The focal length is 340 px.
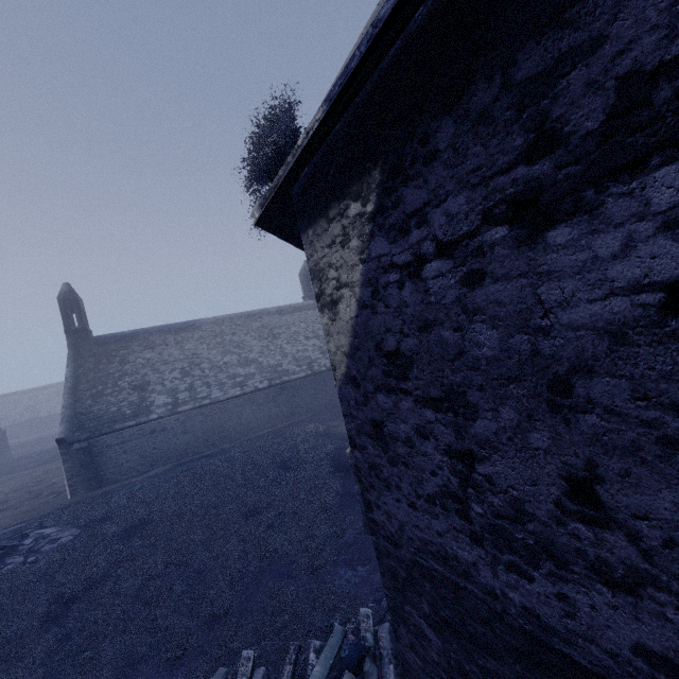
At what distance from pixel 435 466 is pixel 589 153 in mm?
2787

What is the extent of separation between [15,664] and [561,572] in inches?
414

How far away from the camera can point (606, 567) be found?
218 cm

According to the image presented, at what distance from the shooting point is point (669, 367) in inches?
66.9

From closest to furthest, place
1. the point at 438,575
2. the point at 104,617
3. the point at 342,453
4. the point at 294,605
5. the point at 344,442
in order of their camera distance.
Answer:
the point at 438,575, the point at 294,605, the point at 104,617, the point at 342,453, the point at 344,442

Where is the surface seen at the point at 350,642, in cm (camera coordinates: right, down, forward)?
(18, 484, 542)

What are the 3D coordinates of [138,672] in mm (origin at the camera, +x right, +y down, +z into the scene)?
(-3687, 6100, 6227)

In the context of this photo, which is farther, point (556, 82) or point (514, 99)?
point (514, 99)

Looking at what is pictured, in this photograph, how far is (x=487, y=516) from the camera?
2941 mm

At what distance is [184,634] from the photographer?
6.54 metres

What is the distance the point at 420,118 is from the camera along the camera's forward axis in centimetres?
268

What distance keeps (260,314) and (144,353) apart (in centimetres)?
973

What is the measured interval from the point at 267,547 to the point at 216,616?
6.96ft

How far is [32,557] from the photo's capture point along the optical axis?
1192 cm

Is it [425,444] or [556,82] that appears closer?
[556,82]

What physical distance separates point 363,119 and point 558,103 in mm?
1879

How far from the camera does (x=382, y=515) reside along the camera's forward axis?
178 inches

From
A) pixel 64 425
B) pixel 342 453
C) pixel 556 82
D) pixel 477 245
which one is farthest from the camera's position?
pixel 64 425

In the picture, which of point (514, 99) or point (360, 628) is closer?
point (514, 99)

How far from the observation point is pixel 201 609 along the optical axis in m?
7.04

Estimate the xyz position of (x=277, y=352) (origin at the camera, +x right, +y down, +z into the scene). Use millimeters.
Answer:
(-4822, 1030, 26375)

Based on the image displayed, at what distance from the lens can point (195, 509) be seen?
1236 centimetres

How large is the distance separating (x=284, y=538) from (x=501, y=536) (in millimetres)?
7416
